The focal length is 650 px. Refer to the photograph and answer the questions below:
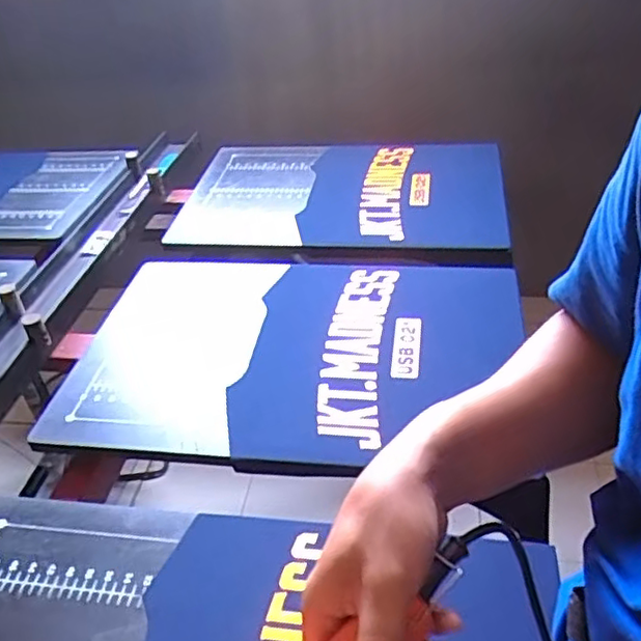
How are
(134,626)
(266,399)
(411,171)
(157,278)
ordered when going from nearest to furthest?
1. (134,626)
2. (266,399)
3. (157,278)
4. (411,171)

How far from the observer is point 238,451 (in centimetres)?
74.9

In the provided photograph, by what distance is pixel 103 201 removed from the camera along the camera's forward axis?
1.29m

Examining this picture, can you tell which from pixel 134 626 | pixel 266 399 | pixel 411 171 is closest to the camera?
pixel 134 626

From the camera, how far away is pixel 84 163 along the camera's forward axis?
4.984 feet

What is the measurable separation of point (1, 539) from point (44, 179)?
3.330 ft

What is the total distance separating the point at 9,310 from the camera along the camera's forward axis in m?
0.98

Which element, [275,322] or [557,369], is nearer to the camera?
[557,369]

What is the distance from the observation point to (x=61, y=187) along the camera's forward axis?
142.9 cm

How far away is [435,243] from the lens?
1108 millimetres

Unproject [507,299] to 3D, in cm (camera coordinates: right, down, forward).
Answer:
(28.2, -3.2, 97.2)

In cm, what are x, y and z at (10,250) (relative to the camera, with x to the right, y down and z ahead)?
(-58.9, -13.3, 122.7)

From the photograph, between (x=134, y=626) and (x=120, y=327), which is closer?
(x=134, y=626)

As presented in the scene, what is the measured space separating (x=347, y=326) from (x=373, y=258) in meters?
0.19

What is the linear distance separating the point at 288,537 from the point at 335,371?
257mm

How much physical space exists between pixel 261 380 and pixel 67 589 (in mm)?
327

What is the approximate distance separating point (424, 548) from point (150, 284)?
31.46 inches

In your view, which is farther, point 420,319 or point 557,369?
point 420,319

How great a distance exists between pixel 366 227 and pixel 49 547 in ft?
2.41

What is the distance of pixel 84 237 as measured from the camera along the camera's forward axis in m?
1.17

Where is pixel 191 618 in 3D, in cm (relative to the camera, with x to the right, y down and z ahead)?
(-11.8, 27.3, 59.0)

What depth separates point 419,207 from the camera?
3.974ft

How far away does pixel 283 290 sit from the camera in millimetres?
994
